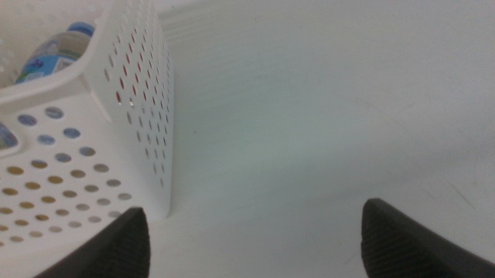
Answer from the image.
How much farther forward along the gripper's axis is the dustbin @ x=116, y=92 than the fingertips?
0.109 m.
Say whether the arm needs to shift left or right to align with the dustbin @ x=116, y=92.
Left.
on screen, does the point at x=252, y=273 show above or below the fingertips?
Below.
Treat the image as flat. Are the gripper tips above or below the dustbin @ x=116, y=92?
Below.
